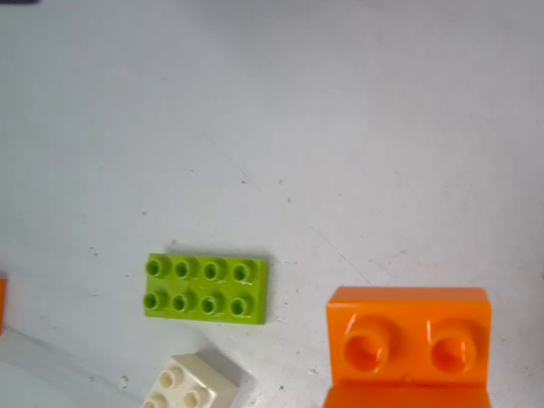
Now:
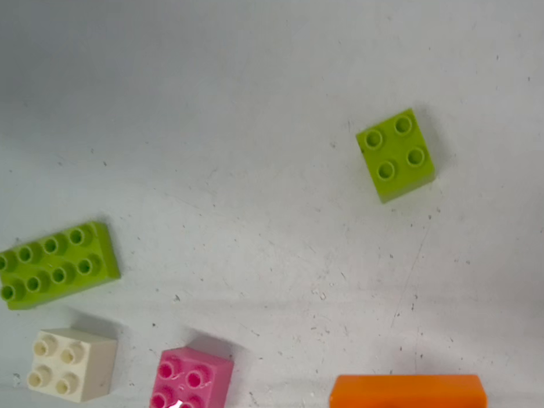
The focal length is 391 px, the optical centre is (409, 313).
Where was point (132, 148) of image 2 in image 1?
[322, 192]
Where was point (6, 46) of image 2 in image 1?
[232, 38]
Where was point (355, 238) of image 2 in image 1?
[533, 387]
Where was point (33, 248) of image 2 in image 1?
[192, 265]
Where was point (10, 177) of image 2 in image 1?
[189, 174]
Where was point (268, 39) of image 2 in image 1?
[509, 132]
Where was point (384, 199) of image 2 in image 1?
out of view
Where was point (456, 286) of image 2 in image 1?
out of view
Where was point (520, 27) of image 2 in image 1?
out of view
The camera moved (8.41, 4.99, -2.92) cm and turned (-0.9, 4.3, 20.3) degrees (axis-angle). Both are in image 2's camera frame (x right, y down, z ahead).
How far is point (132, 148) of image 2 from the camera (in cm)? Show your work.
Same point in image 1: (322, 192)
Lens distortion: small, but non-square pixels can throw off triangulation
Depth: about 22.9 cm
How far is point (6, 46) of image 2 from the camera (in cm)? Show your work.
Same point in image 1: (232, 38)
Lens distortion: small, but non-square pixels can throw off triangulation
Depth: about 23.3 cm
